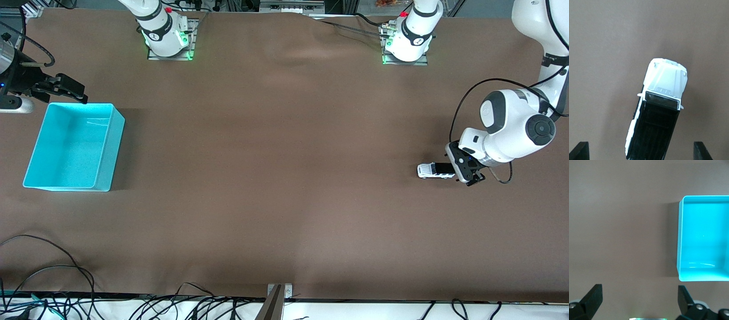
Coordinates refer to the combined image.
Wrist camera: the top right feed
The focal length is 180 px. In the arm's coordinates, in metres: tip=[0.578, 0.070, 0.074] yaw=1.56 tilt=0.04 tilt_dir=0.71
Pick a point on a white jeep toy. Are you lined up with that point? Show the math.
White jeep toy: pixel (660, 112)
Going straight down, the gripper lands at: (642, 129)
Offset right in the picture ≈ 0.020 m
Offset up in the picture ≈ 0.018 m
Picture right, in the arm's axes = (cos(yaw), sin(yaw)) = (cos(1.56), sin(1.56)) = (0.011, 1.000)
Picture up, in the arm's axes = (-sin(yaw), cos(yaw)) = (-1.000, 0.011)
Move = offset right × picture right + offset up × picture up = 0.020 × (0.011, 1.000) + 0.018 × (-1.000, 0.011) = (-0.018, 0.020) m
Goal = tip + move = (0.578, 0.070) + (-0.018, 0.020) = (0.560, 0.090) m
Length of the move = √((-0.018)² + 0.020²) = 0.027 m
Lined up (within 0.02 m)? 0.027 ≥ 0.02, so no
